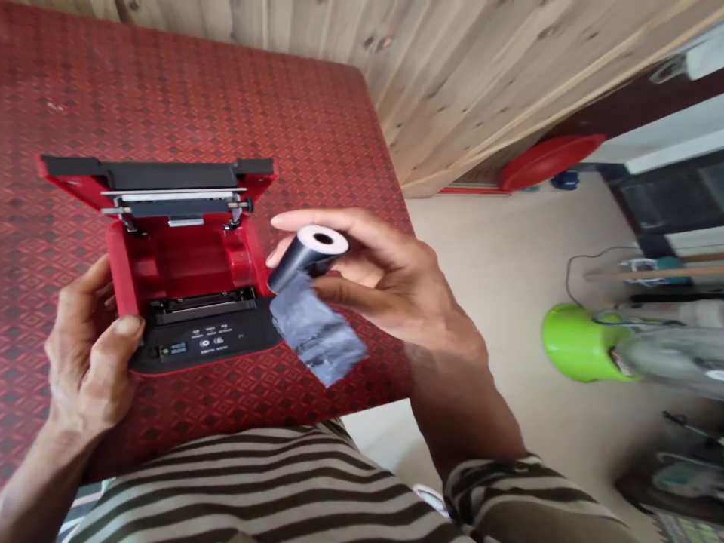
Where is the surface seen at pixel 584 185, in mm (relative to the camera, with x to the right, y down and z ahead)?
(1658, -930, 2723)

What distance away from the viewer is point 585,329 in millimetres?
2117

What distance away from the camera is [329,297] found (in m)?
0.14

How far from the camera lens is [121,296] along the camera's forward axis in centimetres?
12.7

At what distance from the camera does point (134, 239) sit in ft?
0.48

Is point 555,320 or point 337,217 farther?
point 555,320

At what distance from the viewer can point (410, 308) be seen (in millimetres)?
158

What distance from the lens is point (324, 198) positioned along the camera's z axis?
1.165 feet

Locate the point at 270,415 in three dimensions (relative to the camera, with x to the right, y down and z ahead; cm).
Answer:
(-9.6, 20.8, 24.9)

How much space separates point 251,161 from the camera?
0.13 m

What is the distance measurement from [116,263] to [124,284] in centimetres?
2.2

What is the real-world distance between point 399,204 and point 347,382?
1.156 ft

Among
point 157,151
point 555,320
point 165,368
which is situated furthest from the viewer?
point 555,320

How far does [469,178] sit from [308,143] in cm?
170.0

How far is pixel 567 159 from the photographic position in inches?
78.99

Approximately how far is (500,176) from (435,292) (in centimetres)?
206.5

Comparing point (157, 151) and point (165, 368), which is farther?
point (157, 151)

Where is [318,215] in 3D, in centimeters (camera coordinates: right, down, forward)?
(-2.4, -4.1, 13.4)

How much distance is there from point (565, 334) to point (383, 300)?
7.723ft

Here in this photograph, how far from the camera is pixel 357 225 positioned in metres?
0.14

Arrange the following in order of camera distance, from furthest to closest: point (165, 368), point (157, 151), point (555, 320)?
1. point (555, 320)
2. point (157, 151)
3. point (165, 368)

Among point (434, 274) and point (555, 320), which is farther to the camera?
point (555, 320)

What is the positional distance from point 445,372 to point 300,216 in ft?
0.64
